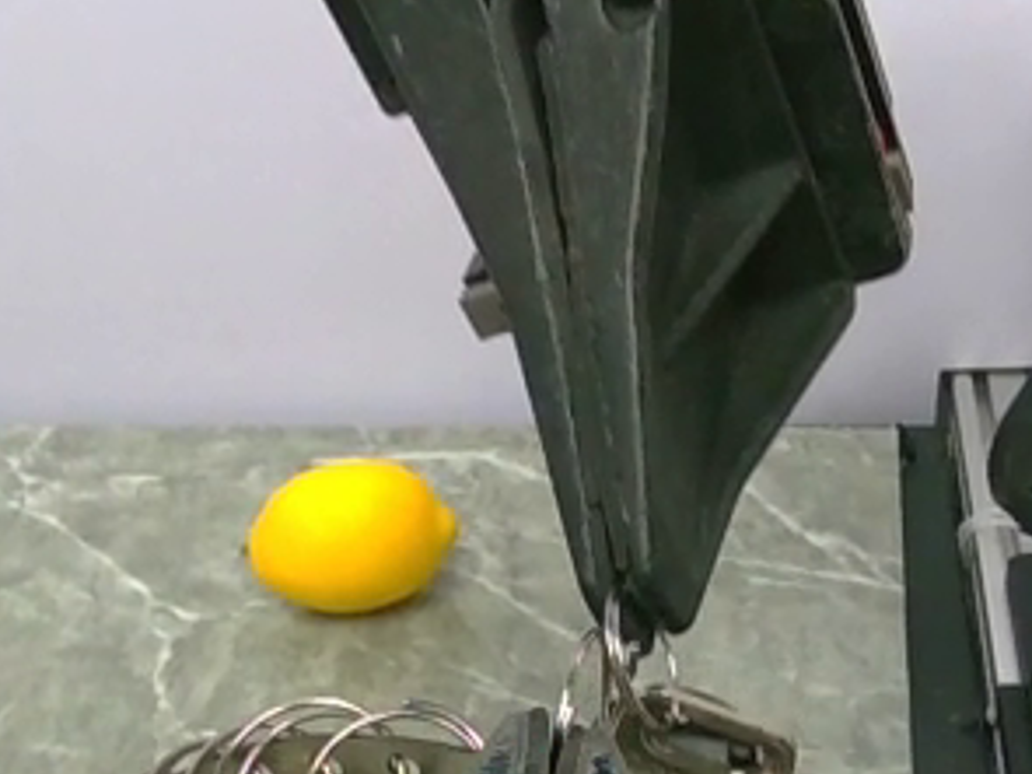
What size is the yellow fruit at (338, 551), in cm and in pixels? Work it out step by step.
Actual size ≈ 7.6 cm
Edge pixels: (290, 600), (414, 476)
Apparent size = √((414 - 290)² + (600 - 476)²) = 175 px
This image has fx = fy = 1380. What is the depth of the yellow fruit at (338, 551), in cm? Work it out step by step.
Distance = focal length · actual size / apparent size = 1380 · 7.6 / 175 = 59.9 cm
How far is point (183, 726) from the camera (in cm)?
56.0
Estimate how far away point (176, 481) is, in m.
0.729
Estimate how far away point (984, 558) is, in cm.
60.8
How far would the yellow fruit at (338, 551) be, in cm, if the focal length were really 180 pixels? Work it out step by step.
Distance = focal length · actual size / apparent size = 180 · 7.6 / 175 = 7.8 cm
